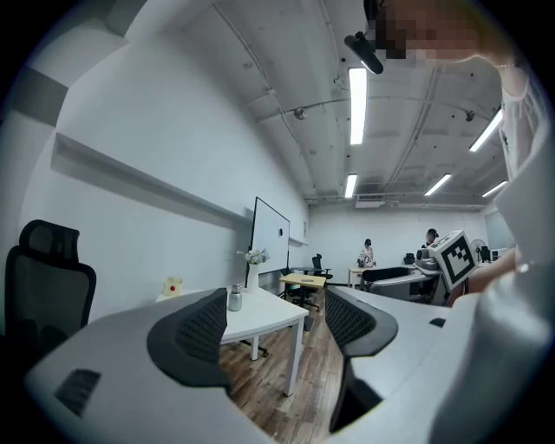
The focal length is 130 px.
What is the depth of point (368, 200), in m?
4.18
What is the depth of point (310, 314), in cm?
212.5
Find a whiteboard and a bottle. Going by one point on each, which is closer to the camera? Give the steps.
Whiteboard: pixel (271, 233), depth ≈ 188.7 cm
Bottle: pixel (233, 297), depth ≈ 64.3 cm
Comparison: 64.3 < 188.7
Closer to the camera: bottle
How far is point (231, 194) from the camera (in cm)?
137.8
